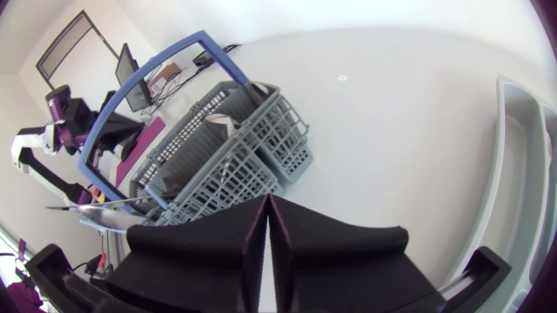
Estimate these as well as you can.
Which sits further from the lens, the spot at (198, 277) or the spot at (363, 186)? From the camera's viewpoint, the farther of the spot at (363, 186) and the spot at (198, 277) is the spot at (363, 186).
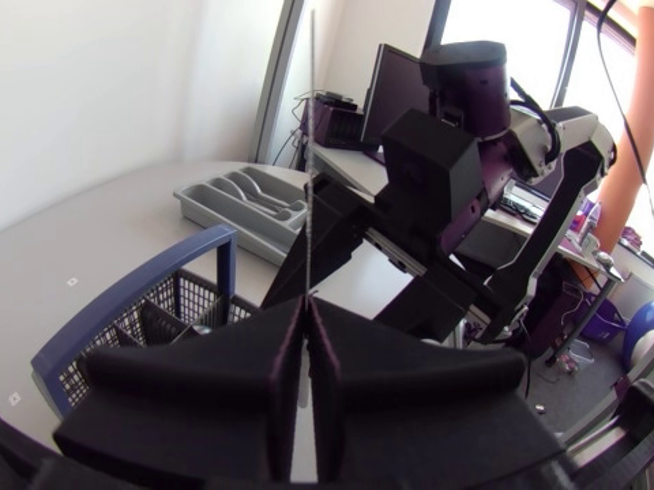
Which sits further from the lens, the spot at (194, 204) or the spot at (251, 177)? From the camera's viewpoint, the farther of the spot at (251, 177) and the spot at (194, 204) is the spot at (251, 177).
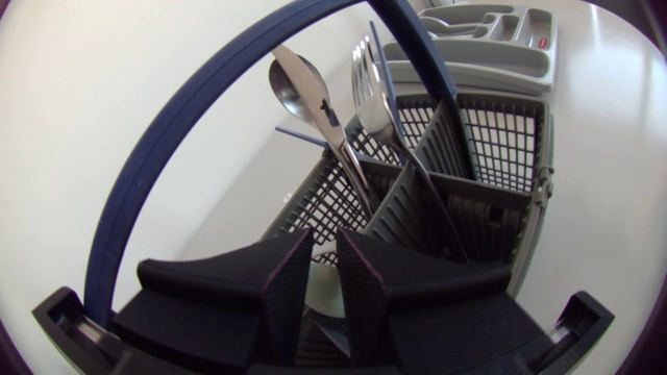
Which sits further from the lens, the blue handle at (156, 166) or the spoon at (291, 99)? From the camera's viewpoint, the farther of the spoon at (291, 99) and the blue handle at (156, 166) is the spoon.
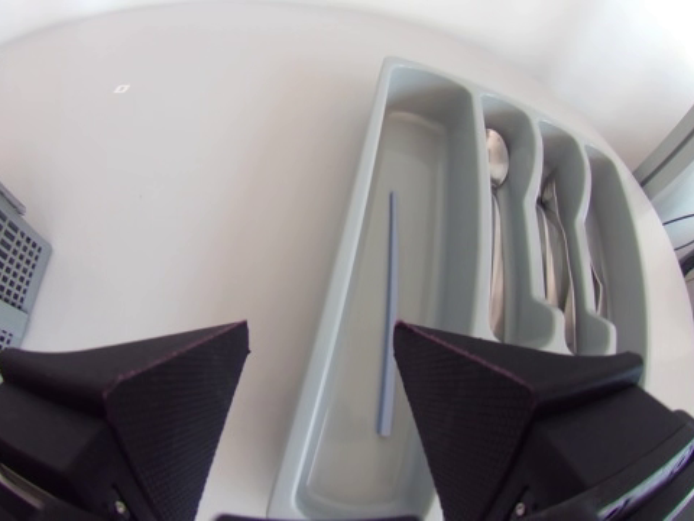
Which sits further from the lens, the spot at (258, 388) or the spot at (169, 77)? From the camera's viewpoint, the farther of the spot at (169, 77) and the spot at (258, 388) is the spot at (169, 77).
